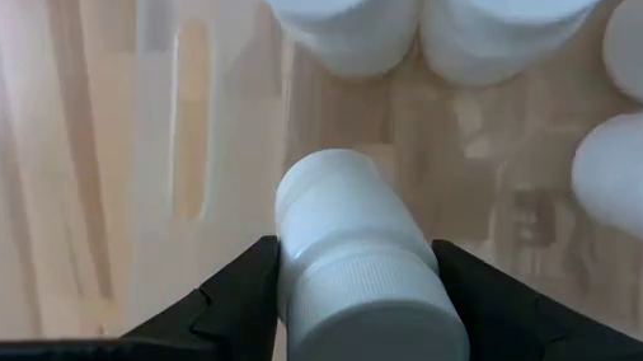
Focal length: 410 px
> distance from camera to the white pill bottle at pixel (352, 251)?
Its depth is about 8.5 cm.
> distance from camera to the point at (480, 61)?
Its depth is about 11.4 cm.
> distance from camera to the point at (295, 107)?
Its depth is about 17.0 cm.
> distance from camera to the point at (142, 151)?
Its depth is about 18.6 cm.
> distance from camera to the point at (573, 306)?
Its depth is about 15.6 cm.
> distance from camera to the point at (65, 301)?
Its depth is about 20.4 cm.
